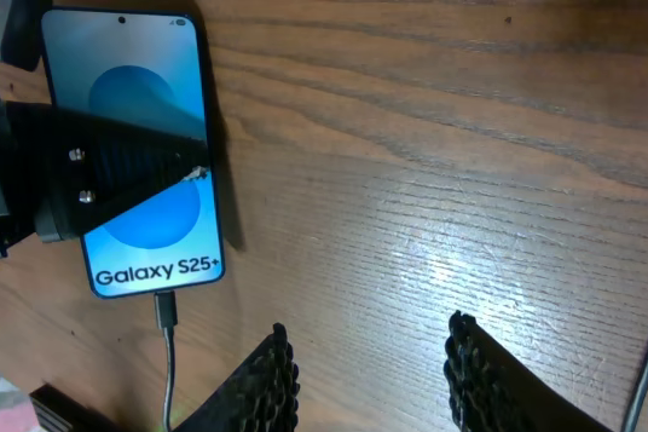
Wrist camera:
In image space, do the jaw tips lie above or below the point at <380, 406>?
Above.
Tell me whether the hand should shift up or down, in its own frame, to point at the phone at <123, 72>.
Up.
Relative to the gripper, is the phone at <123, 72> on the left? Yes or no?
Yes
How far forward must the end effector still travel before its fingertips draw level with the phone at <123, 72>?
152 millimeters.
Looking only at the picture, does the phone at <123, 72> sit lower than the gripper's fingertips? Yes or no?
No.
